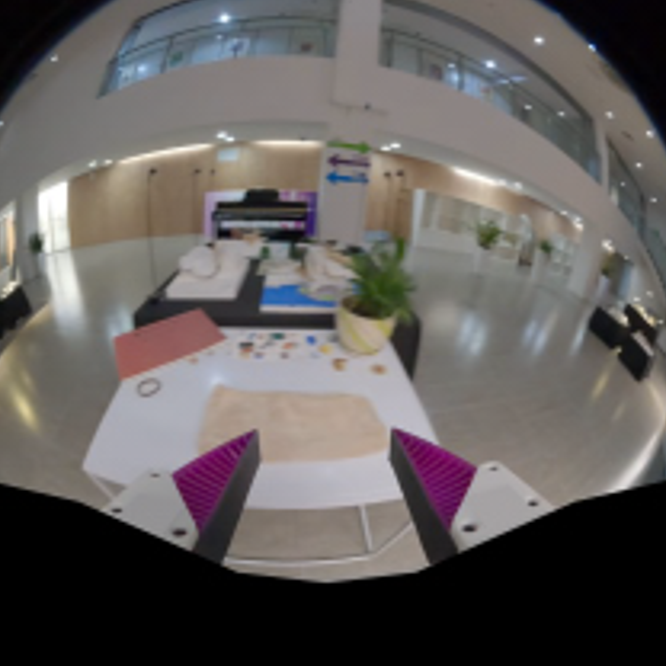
Between the spot at pixel <216, 113> and the spot at pixel <158, 260>, the greater distance from the camera belongs to the spot at pixel <158, 260>.
The spot at pixel <513, 376> is at a depth of 221cm.
The segment joining the spot at pixel <107, 302> and the spot at pixel <251, 123> has a length of 300cm.
Judging by eye, the spot at pixel <251, 123> is 280cm from the camera.
The spot at pixel <315, 299> has a depth from the camera of 115cm.
The distance from the camera to the spot at pixel <107, 302> is 268cm.
Seen from the camera, the spot at pixel <427, 337> lies at a depth of 267cm.
